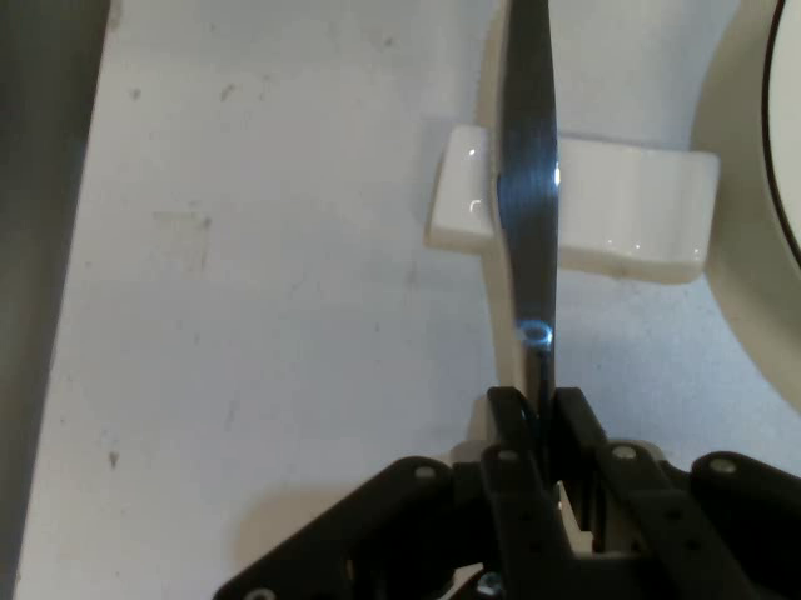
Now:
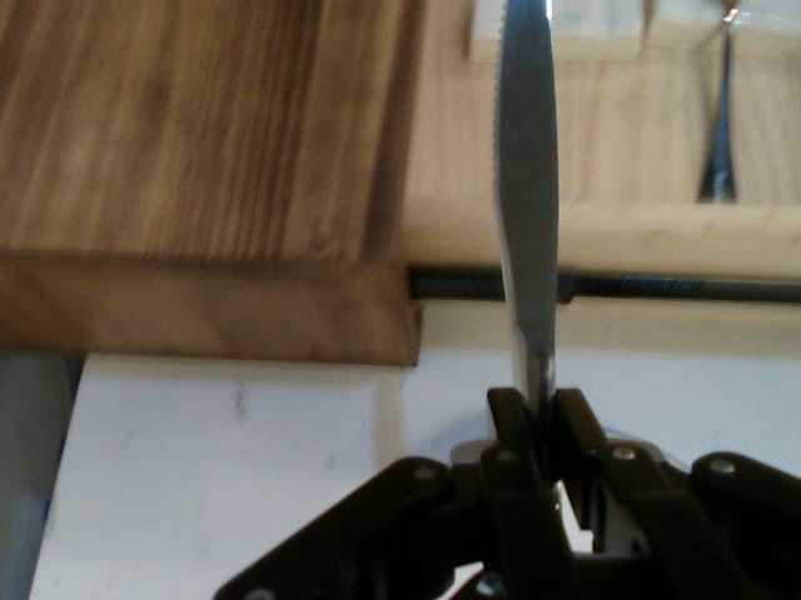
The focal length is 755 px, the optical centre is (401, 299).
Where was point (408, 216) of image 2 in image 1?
out of view
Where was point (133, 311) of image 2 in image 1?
out of view
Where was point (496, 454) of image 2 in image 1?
on the gripper
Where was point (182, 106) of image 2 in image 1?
out of view
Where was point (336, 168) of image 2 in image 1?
out of view
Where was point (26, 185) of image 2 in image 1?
out of view
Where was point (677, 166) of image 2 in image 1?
out of view
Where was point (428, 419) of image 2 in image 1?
out of view
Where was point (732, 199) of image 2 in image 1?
out of view
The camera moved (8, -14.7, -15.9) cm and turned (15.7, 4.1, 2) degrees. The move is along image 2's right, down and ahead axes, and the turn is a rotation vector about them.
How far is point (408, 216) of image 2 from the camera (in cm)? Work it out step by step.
Match in image 1: out of view, so can't triangulate
Depth by eye ≈ 34.8 cm
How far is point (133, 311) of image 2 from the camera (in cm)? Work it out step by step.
Match in image 1: out of view, so can't triangulate
Depth by eye ≈ 39.4 cm
